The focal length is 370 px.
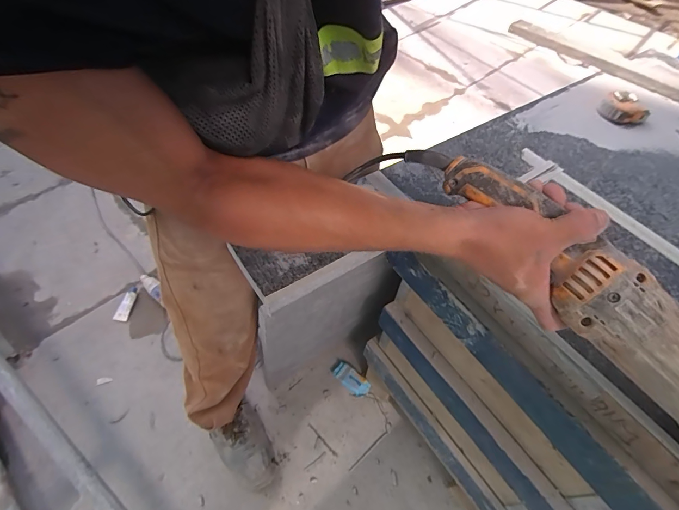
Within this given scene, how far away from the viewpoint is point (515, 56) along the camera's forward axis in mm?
2244

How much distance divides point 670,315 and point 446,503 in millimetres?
851

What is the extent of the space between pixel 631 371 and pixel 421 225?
0.618 feet

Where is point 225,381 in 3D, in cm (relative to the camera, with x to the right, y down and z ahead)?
(-22.9, 25.4, 75.3)

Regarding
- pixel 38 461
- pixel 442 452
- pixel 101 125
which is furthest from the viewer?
pixel 38 461

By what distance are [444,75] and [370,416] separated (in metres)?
1.847

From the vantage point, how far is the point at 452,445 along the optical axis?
771 mm

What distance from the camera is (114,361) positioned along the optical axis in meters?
1.058

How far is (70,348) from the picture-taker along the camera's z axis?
3.477 feet

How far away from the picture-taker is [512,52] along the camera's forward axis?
2259 mm

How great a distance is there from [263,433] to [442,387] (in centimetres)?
51.1

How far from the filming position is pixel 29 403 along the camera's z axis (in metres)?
0.823

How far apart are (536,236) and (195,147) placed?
26.5 centimetres

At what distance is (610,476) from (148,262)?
4.103 feet

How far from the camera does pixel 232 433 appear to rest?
2.992 feet

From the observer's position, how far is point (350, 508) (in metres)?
0.891

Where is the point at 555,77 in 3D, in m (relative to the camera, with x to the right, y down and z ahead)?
(1.231, -1.013, 2.136)

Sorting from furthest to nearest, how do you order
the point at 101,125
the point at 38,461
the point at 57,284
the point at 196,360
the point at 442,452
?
the point at 57,284 > the point at 38,461 > the point at 442,452 > the point at 196,360 > the point at 101,125

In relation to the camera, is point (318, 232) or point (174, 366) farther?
point (174, 366)

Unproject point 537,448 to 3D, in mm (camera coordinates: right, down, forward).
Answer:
(292, 284, 552)

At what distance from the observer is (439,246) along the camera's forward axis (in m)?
0.302

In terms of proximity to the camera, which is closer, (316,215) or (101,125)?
(101,125)

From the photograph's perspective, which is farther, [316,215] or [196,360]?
[196,360]
